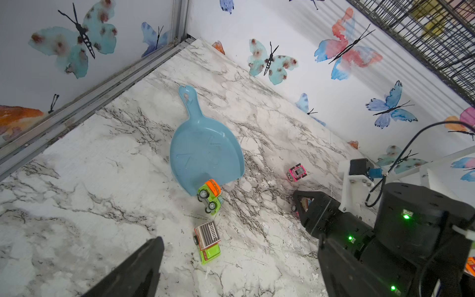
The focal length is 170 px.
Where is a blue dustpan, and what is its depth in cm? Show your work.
Location: (205, 151)
Edges: (170, 147), (225, 126)
Apparent span = √((225 − 170)² + (147 − 126)²) = 59 px
True span ≈ 11.8 cm
Distance from the camera = focal length × true span / apparent span = 170 × 11.8 / 59 = 34.0 cm
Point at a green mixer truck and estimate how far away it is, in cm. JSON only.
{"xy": [209, 196], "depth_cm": 26.8}
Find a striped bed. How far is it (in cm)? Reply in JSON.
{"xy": [207, 240], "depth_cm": 22.9}
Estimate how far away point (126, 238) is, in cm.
22.4
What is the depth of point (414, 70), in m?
0.397
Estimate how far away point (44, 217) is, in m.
0.202
